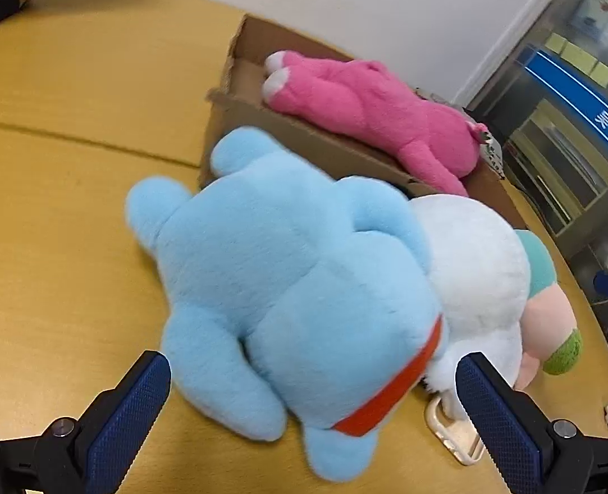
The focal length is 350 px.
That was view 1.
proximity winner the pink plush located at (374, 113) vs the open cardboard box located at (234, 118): The open cardboard box
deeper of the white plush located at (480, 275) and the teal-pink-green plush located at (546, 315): The teal-pink-green plush
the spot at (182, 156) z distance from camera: 0.303 meters
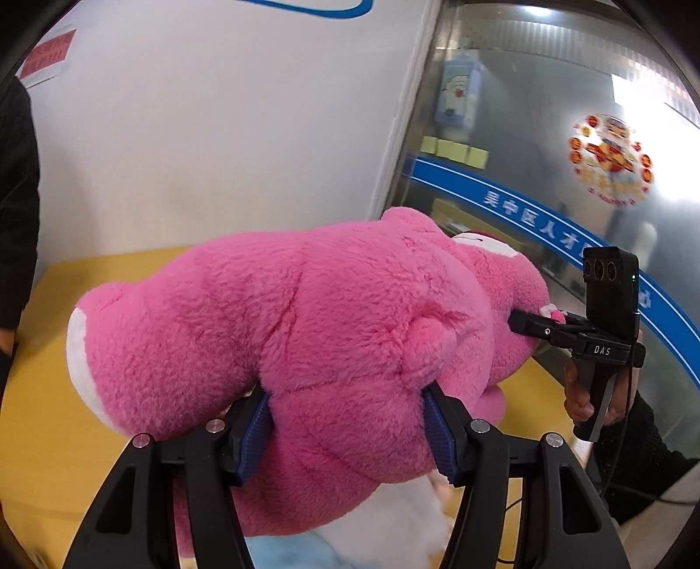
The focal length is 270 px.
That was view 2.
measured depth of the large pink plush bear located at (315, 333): 0.106 meters
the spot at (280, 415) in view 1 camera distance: 0.168 meters
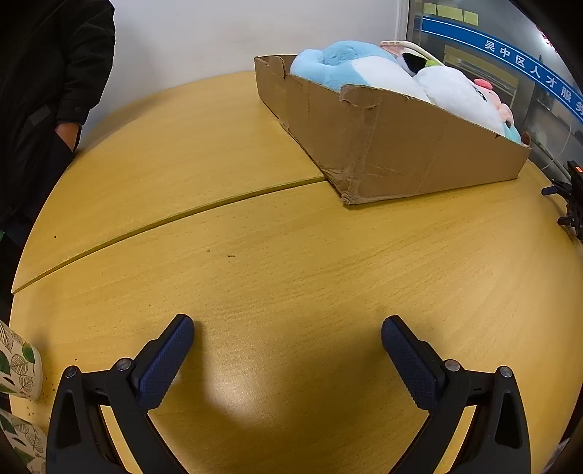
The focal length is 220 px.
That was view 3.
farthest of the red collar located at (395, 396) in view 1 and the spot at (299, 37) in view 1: The spot at (299, 37) in view 1
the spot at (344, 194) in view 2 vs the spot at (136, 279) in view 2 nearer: The spot at (136, 279) in view 2
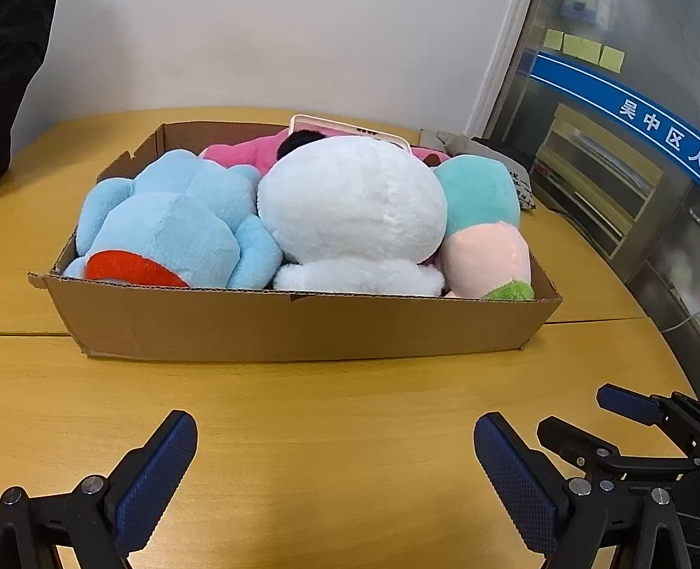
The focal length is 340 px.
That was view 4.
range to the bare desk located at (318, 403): 0.245 meters
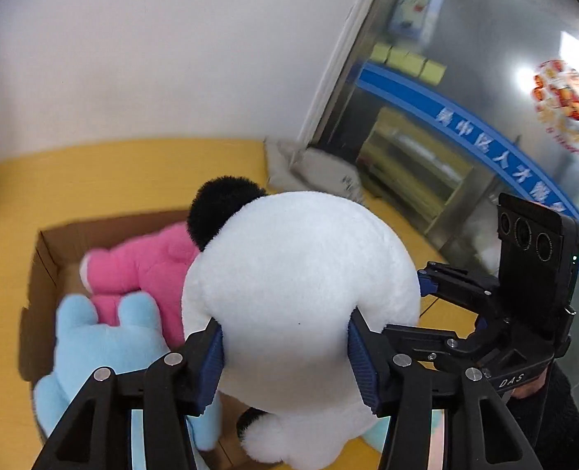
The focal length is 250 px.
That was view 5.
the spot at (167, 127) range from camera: 0.686 meters
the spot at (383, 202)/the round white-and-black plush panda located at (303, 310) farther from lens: The spot at (383, 202)
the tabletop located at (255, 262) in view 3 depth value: 0.138 meters
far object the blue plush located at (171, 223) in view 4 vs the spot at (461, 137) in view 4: The spot at (461, 137) in view 4
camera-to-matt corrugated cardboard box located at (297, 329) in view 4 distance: 0.234 meters
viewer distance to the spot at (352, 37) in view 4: 0.750 meters
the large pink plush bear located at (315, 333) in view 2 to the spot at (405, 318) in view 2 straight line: 0.037 meters
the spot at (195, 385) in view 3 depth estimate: 0.093 meters
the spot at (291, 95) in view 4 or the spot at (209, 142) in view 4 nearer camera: The spot at (209, 142) in view 4
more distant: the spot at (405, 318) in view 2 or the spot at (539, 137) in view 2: The spot at (539, 137) in view 2
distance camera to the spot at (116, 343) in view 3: 0.101 meters
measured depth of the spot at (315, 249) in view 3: 0.144 meters
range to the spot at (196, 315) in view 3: 0.117 meters
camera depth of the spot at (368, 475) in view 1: 0.191 meters
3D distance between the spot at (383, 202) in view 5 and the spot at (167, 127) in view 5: 0.789 meters
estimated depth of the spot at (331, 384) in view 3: 0.096 meters
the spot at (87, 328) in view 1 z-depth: 0.172 meters
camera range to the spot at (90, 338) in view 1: 0.169 meters
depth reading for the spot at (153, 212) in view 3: 0.167 meters
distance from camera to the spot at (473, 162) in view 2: 0.806 meters
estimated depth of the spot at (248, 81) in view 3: 0.481 meters
